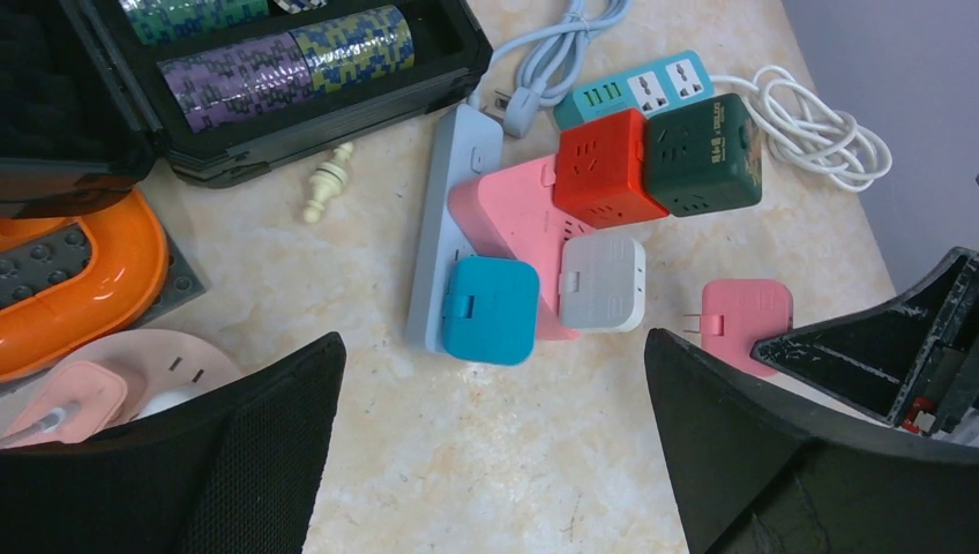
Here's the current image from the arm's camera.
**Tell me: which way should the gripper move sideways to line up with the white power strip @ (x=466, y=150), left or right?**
Left

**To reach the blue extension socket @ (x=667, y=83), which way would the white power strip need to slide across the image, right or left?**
Right

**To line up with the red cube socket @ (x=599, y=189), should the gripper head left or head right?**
Right

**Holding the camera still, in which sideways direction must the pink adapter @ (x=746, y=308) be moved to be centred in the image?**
Left

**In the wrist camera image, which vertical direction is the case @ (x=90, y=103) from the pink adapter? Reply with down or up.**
Up

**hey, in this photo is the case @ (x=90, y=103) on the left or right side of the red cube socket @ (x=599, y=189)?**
Left

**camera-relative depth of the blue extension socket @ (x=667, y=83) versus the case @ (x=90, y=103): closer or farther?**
Farther

